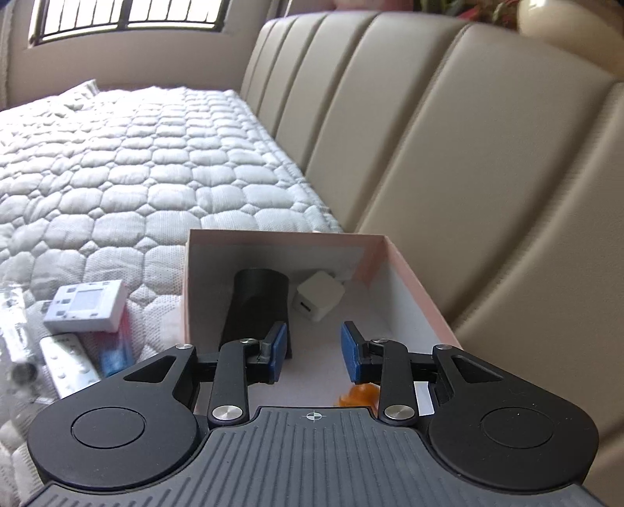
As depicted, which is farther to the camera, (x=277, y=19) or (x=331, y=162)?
(x=277, y=19)

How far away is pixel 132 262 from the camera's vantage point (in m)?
0.272

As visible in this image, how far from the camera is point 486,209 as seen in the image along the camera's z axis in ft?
0.744

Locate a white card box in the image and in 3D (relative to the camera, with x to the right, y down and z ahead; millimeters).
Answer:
(88, 300), at (-192, 37, 194)

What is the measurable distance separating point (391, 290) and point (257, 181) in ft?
0.977

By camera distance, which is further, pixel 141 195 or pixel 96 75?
pixel 96 75

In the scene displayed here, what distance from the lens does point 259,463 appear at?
0.046 metres

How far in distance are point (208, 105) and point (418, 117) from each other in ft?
2.424

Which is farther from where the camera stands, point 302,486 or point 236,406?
point 236,406

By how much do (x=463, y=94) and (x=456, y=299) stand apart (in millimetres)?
209

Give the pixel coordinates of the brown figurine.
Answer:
(357,396)

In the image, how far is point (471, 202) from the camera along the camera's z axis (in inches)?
9.50

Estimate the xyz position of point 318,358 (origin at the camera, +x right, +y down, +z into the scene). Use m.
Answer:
(0.005, 0.092, 0.253)

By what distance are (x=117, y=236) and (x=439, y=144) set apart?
1.238 feet

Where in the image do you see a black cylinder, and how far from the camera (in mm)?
[257,304], 230 mm

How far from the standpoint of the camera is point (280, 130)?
0.628 metres

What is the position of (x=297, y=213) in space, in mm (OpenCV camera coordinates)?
(-21, -63, 420)

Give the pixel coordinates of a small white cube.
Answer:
(320, 300)

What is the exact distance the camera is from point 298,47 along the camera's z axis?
56.0 cm

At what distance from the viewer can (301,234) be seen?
273 mm

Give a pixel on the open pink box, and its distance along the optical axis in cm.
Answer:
[413,281], 26.6 cm

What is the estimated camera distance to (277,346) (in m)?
0.105
